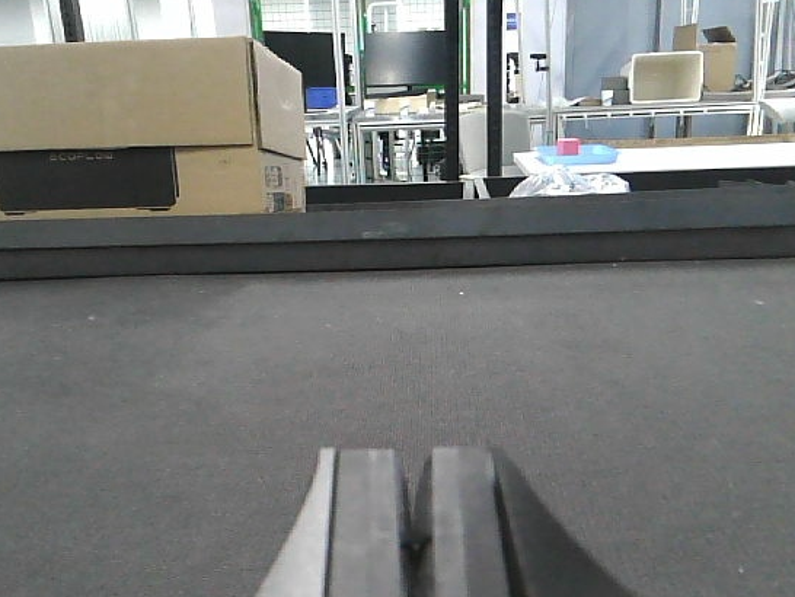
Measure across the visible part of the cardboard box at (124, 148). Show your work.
True size ≈ 21.1 cm
Opposite edges: (121, 43), (126, 216)
Size in the image = √((126 - 121)² + (216 - 43)²) = 173 px
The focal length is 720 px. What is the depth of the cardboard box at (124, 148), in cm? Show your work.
Depth = focal length · true size / size in the image = 720 · 21.1 / 173 = 87.8 cm
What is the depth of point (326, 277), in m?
0.891
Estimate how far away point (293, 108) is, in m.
1.039
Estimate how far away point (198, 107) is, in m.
0.890
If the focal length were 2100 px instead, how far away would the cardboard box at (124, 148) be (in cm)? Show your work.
Depth = focal length · true size / size in the image = 2100 · 21.1 / 173 = 256.1 cm
